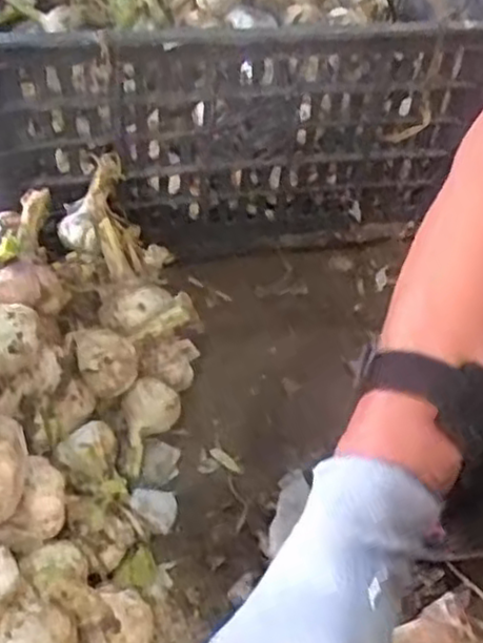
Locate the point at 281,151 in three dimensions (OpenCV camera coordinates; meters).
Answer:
(0.034, -0.146, 0.640)

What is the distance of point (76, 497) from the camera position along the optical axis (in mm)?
484

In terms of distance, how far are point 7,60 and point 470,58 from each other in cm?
35.4

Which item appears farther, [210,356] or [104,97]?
[210,356]

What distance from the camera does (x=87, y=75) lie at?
1.733 feet

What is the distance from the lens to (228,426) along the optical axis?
0.576 meters

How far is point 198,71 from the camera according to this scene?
0.545 m

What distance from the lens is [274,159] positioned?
64.3 cm

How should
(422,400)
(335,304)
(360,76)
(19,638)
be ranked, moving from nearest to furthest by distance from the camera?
1. (422,400)
2. (19,638)
3. (360,76)
4. (335,304)

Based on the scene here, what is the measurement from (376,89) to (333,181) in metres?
0.097

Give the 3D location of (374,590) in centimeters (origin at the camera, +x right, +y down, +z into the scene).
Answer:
(4.8, 9.7, 27.2)

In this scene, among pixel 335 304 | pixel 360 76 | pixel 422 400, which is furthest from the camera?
pixel 335 304

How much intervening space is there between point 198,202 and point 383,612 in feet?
1.469

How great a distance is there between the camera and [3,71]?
0.514 meters

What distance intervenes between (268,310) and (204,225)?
9.6cm

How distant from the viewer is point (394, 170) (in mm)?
679

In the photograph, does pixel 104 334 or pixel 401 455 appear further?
pixel 104 334

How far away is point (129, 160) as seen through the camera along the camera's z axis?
2.020 ft

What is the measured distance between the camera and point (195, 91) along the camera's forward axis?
570 mm

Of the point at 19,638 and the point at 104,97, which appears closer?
the point at 19,638

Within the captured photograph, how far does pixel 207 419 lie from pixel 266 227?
7.31 inches

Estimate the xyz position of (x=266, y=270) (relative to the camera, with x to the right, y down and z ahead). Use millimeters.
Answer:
(24, -49, 715)

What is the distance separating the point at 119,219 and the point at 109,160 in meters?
0.058
